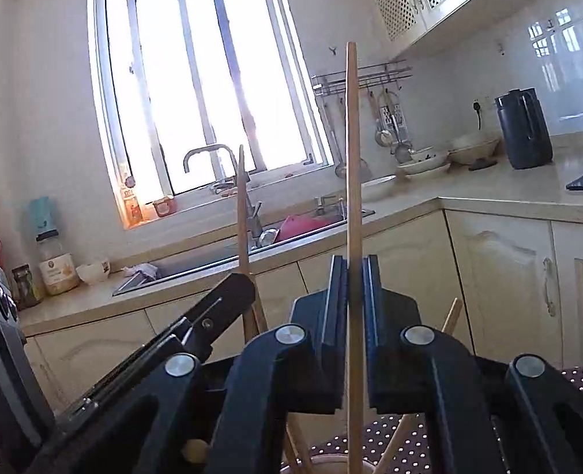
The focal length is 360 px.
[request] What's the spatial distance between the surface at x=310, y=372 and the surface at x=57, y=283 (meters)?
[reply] Estimated: 1.441m.
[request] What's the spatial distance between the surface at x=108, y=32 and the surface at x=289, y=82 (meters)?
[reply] Estimated: 0.921m.
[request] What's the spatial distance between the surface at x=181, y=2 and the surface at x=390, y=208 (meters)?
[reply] Estimated: 1.315m.
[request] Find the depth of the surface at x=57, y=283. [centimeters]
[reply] It's about 116.3cm away.
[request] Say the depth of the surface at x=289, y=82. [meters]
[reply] Its depth is about 1.439m.
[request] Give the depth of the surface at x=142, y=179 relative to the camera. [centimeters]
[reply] Close to 141.8cm.
